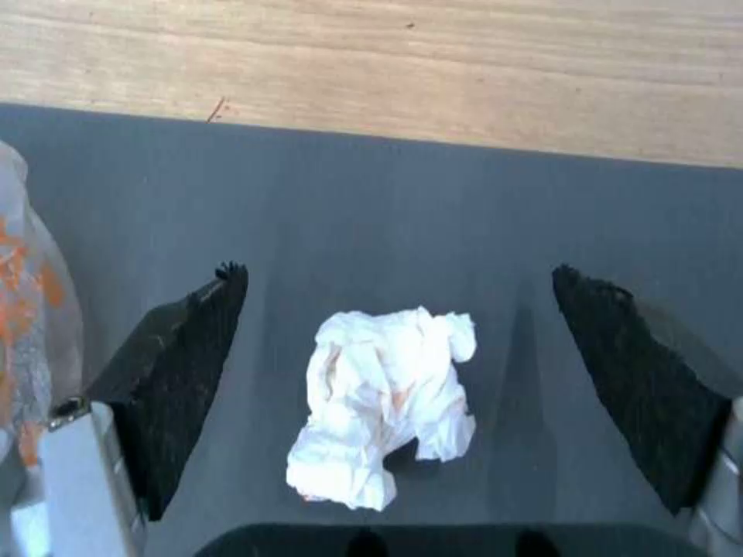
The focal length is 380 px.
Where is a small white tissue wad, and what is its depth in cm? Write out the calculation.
Location: (386, 401)
Endpoints: (306, 397), (474, 420)
Size in the image = √((474 - 306)² + (420 - 397)²) = 170 px
True size ≈ 4.7 cm
Distance from the camera = focal length · true size / size in the image = 380 · 4.7 / 170 = 10.5 cm
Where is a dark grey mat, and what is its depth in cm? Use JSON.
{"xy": [386, 201], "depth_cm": 14.4}
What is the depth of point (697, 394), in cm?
7.2
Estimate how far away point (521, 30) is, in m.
0.179
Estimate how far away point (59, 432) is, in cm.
6.3
